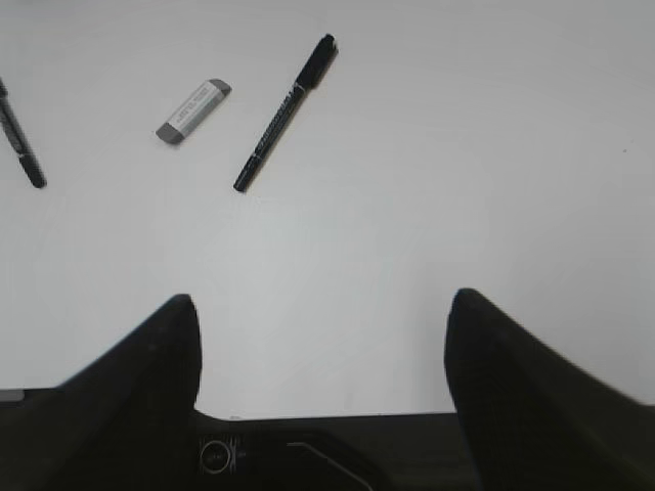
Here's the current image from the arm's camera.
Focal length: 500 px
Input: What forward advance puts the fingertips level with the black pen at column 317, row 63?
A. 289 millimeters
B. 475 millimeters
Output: A
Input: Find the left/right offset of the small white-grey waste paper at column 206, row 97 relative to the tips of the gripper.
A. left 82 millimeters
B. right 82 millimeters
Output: A
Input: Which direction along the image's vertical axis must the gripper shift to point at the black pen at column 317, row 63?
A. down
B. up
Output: B
